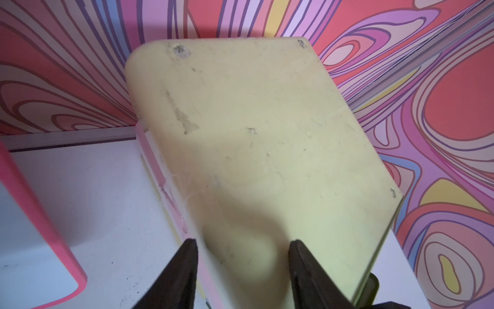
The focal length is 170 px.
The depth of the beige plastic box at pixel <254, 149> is 11.4 cm.
